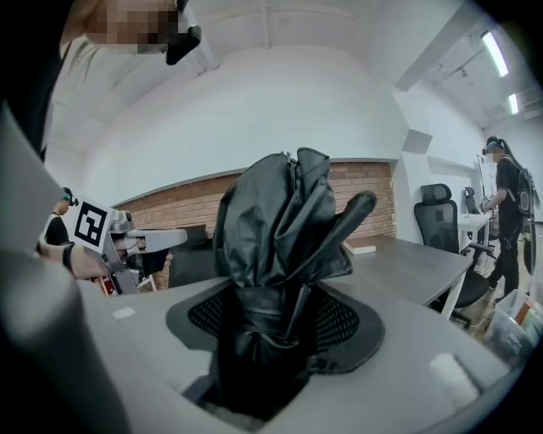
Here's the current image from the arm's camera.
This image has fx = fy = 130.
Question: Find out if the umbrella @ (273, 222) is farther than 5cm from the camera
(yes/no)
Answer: Yes

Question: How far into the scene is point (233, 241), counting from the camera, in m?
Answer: I'd estimate 0.091m.

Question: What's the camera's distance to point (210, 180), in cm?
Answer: Depth: 104.3cm.

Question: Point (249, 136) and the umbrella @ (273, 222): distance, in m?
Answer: About 1.012m apart.

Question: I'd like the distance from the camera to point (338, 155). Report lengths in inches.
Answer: 33.1in.

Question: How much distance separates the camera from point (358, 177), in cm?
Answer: The depth is 95.7cm.

